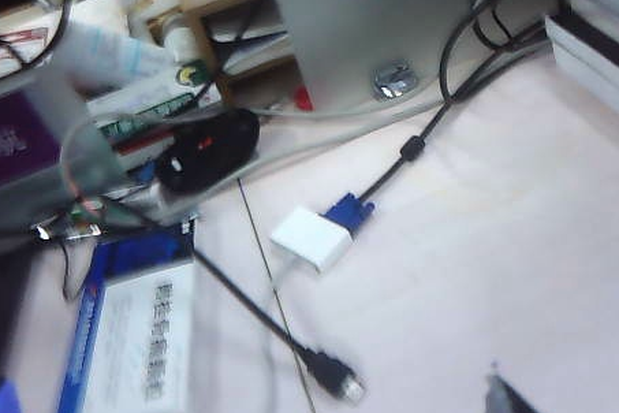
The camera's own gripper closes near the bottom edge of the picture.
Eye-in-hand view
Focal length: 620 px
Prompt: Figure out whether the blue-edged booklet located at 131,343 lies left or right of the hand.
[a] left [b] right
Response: a

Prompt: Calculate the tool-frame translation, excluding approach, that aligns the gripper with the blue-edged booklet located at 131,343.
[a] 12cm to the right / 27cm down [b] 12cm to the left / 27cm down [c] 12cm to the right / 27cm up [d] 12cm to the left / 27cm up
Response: b

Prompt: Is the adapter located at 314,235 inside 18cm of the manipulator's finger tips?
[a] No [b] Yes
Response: a

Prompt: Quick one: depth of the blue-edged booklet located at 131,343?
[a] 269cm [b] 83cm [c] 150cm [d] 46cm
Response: d

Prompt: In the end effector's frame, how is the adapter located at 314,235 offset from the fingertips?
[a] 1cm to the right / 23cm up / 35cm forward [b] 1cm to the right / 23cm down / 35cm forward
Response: b

